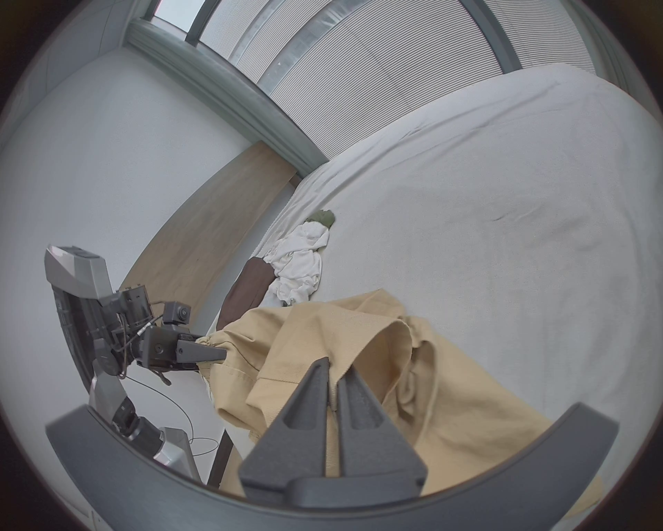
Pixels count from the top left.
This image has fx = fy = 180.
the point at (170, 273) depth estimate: 67.6 centimeters
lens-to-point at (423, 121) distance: 50.8 centimeters
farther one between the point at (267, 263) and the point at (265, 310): The point at (267, 263)
